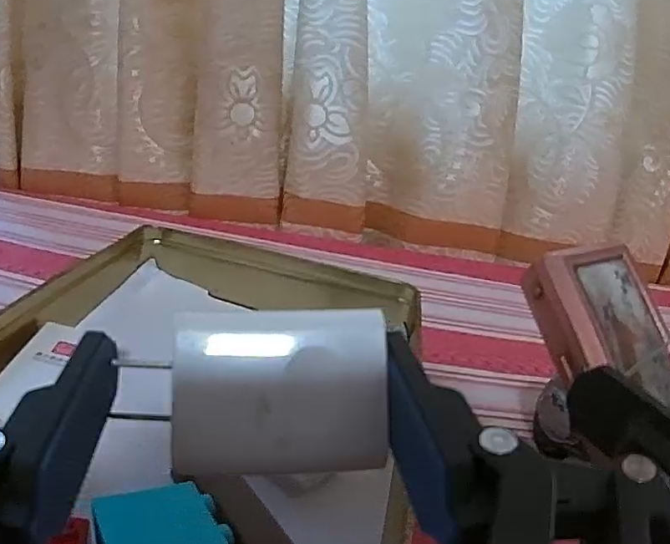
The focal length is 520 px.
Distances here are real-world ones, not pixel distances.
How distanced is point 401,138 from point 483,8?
0.523 feet

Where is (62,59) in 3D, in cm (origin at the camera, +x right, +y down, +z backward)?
(-27.7, -21.7, -43.7)

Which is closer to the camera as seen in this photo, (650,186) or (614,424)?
(614,424)

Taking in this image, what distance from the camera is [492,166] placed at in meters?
0.51

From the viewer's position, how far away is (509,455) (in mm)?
79

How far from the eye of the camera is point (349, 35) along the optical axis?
1.438 ft

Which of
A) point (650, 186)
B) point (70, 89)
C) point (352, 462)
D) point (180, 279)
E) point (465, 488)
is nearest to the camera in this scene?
point (465, 488)

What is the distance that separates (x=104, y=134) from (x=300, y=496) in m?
0.43

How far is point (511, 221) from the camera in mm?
559

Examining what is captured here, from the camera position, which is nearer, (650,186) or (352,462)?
(352,462)

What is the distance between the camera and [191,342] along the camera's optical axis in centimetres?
10.3

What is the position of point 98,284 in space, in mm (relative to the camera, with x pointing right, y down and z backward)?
(-147, 10, -294)

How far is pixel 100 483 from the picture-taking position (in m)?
0.19

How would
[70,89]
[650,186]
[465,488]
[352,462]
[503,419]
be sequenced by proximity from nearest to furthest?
[465,488] < [352,462] < [503,419] < [70,89] < [650,186]

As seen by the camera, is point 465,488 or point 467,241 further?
point 467,241

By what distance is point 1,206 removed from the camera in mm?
446

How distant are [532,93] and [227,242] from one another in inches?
14.45

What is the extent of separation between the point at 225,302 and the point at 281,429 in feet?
0.85

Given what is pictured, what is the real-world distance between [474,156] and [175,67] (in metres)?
0.32

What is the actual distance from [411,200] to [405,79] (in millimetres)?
127

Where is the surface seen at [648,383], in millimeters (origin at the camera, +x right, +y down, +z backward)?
(91, 34, -125)

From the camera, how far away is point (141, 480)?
197mm

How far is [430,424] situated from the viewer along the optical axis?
0.287ft
